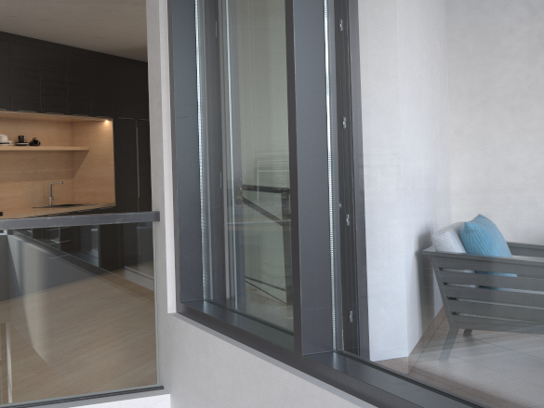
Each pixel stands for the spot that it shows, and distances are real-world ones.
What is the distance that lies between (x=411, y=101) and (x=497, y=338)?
0.73 metres

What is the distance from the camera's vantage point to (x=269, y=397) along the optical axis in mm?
3083

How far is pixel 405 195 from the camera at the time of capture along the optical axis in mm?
2554

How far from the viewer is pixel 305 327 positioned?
2931 mm

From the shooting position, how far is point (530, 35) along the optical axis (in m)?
2.07

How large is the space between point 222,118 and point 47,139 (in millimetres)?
6470

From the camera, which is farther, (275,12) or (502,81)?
(275,12)

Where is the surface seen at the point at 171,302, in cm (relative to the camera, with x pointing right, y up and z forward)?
(-50, -49, 407)

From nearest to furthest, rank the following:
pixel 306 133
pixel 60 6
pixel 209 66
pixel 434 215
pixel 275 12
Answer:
pixel 434 215
pixel 306 133
pixel 275 12
pixel 209 66
pixel 60 6

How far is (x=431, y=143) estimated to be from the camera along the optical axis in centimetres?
243

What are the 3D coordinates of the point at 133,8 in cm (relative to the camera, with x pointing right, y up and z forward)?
(-122, 172, 712)

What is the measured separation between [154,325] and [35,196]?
5827mm

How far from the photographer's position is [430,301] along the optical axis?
248 centimetres

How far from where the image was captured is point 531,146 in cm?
209

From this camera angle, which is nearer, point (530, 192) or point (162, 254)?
point (530, 192)

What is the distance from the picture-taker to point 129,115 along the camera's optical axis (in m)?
10.5

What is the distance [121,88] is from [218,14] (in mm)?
6743

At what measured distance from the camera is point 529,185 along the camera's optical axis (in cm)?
210

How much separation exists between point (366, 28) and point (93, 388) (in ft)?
7.56

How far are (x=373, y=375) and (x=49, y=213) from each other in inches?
263

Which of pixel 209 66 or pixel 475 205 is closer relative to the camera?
pixel 475 205

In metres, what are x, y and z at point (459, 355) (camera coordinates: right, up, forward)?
(0.52, -0.42, 2.37)

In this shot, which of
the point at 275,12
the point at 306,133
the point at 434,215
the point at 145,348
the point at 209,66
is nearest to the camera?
the point at 434,215
